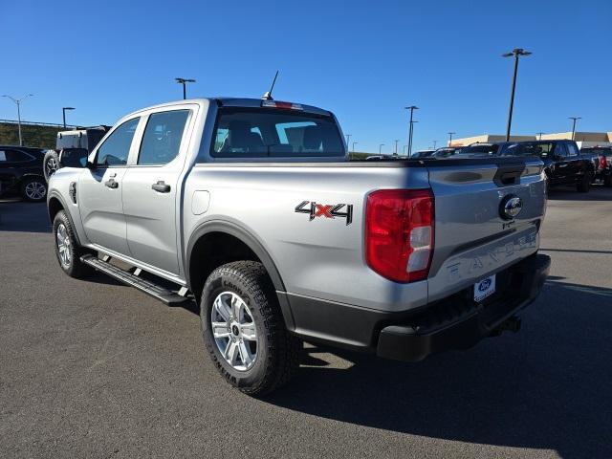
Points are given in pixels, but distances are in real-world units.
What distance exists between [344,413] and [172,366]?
133cm

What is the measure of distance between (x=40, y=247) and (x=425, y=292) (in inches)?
285

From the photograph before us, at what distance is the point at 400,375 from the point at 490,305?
2.72 ft

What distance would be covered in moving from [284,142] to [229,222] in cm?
143

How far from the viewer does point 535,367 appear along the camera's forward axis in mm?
3312

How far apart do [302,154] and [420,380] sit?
2.13m

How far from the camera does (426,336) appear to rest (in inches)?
86.9

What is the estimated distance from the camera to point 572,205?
13.8m

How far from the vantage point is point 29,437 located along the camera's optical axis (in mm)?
2492

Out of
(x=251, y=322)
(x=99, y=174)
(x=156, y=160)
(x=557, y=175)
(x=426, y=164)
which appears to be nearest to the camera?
(x=426, y=164)

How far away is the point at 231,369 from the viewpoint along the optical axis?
9.84ft

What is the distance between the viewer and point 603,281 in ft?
17.9

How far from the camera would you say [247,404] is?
2854 mm

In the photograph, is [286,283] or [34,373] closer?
[286,283]

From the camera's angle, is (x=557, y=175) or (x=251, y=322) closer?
(x=251, y=322)

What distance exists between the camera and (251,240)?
2.72 m

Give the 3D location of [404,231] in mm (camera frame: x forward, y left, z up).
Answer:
(2158, -456, -11)

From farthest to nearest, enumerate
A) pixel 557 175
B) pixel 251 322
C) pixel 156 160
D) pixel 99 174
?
pixel 557 175 → pixel 99 174 → pixel 156 160 → pixel 251 322

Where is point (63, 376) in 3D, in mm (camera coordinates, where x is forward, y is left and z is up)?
(3178, 1659, -1005)

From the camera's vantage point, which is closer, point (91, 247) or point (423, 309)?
point (423, 309)

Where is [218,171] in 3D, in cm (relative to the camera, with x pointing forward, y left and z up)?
(306, 58, 38)

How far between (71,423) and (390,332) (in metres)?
1.88

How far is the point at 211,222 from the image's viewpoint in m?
2.98
